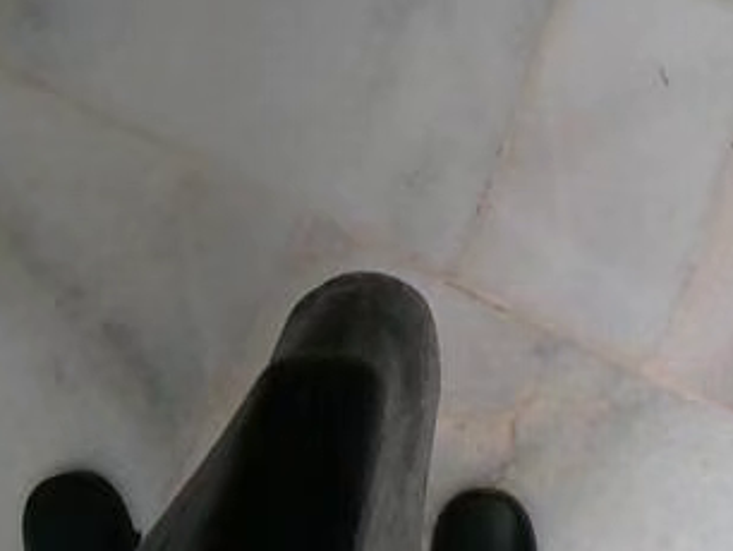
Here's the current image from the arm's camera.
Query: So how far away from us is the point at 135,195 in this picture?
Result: About 69.8 centimetres.
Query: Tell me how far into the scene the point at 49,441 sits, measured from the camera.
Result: About 69.3 centimetres.
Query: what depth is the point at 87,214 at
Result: About 70.2 centimetres.
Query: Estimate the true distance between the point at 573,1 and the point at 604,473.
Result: About 32.2 centimetres.
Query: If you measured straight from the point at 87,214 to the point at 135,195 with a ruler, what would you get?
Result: About 3.5 centimetres.
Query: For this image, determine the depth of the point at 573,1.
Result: About 65.6 centimetres.
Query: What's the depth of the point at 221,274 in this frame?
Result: About 68.2 centimetres.
